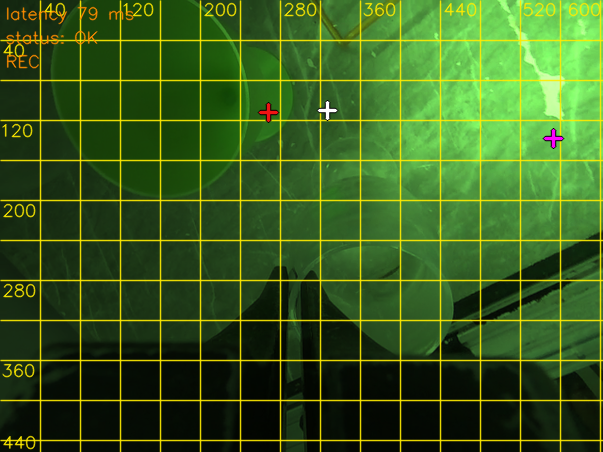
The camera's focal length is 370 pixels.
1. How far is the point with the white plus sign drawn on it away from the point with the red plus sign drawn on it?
4.8 centimetres
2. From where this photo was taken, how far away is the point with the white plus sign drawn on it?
29.9 centimetres
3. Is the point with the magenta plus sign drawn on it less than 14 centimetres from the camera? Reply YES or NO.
NO
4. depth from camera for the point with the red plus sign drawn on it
30.1 centimetres
